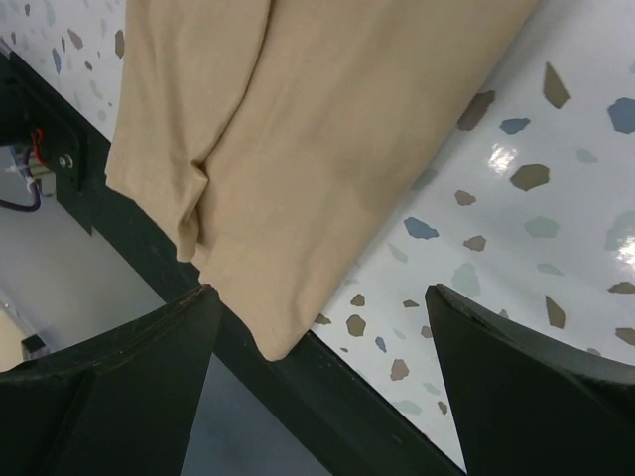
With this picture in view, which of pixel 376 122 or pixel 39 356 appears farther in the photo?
pixel 39 356

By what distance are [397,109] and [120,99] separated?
0.244 m

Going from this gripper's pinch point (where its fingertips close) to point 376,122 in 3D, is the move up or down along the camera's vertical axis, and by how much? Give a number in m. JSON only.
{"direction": "up", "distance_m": 0.080}

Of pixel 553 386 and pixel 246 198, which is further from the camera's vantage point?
pixel 246 198

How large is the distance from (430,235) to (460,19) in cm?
10.2

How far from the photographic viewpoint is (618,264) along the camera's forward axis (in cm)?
16.7

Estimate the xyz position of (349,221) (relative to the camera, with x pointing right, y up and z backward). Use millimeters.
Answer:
(14, 13, -232)

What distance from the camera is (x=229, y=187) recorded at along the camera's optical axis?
0.277 meters

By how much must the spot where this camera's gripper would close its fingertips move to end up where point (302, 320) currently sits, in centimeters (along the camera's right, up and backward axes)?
(-1.5, -3.7, -13.1)

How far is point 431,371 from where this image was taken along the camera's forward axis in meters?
0.245

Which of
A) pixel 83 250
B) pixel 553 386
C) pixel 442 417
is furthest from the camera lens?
pixel 83 250

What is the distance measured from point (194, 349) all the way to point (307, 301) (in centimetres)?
15.8

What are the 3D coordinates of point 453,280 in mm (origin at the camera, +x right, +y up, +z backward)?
(70, -20, -213)

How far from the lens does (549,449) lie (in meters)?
0.069

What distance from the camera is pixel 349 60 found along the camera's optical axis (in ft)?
0.641

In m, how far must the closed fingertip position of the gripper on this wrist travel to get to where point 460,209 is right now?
0.091

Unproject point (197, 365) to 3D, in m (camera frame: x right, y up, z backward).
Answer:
(-0.040, -0.038, -0.123)

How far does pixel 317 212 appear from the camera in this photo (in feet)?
0.792

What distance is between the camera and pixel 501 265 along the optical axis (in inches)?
7.71

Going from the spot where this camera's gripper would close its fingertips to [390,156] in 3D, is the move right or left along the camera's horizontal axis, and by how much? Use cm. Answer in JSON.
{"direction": "right", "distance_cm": 3.5}

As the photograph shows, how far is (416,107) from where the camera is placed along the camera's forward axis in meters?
0.185

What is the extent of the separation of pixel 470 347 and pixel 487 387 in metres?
0.012

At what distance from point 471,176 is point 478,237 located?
0.032 metres

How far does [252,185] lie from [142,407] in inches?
7.54

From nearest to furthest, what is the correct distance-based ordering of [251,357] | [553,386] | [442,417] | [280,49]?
[553,386] < [280,49] < [442,417] < [251,357]

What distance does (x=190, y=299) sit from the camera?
0.397 ft

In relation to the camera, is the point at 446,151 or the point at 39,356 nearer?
the point at 446,151
